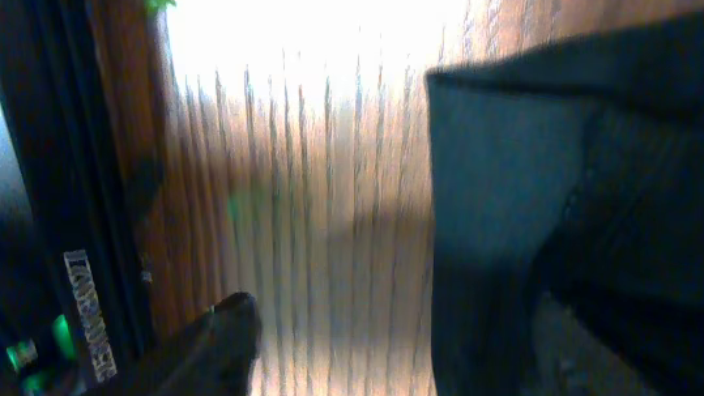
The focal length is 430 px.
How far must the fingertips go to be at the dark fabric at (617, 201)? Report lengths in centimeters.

5.3 centimeters.

